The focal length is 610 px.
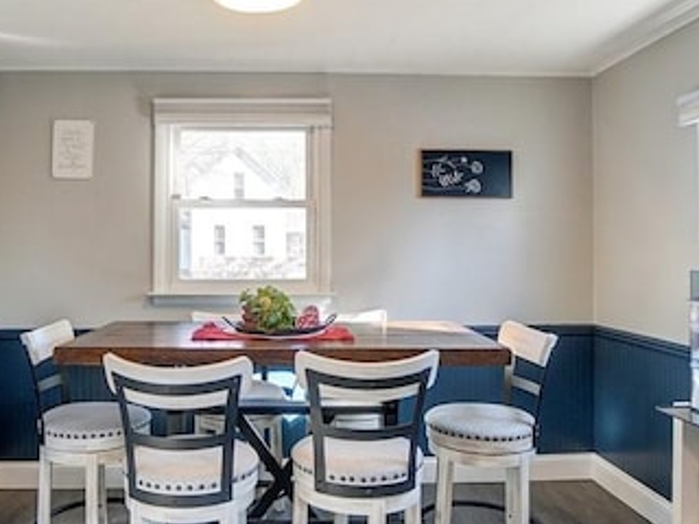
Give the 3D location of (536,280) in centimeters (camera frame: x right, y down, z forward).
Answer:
(112, 12, 376)

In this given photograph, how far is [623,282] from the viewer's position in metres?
3.48

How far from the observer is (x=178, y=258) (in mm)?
3543

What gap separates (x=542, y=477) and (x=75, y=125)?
347 cm

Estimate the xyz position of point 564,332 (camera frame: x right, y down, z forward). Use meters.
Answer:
(1.29, 0.44, 3.75)

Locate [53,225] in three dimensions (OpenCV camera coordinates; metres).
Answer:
(-1.74, -0.21, 3.47)

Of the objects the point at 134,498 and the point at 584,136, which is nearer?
the point at 134,498

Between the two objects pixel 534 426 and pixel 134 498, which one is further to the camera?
pixel 534 426

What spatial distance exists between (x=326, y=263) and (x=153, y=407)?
1.93 meters

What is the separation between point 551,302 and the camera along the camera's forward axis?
3.77m

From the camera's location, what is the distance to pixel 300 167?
363 cm

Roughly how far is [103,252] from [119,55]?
1109 mm

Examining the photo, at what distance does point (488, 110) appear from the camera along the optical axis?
374 cm

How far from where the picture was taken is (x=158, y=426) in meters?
3.31

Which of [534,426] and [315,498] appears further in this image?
[534,426]

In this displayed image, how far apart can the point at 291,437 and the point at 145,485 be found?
1.71 meters

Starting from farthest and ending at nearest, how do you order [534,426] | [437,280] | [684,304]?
[437,280], [684,304], [534,426]

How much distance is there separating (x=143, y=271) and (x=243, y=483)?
6.29 feet

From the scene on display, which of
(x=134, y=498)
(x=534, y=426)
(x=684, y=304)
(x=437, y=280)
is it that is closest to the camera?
(x=134, y=498)

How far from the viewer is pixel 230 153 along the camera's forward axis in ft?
11.8

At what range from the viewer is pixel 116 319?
3.51 metres

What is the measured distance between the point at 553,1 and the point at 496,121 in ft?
3.44

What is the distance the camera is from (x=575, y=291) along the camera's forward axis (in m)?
3.79
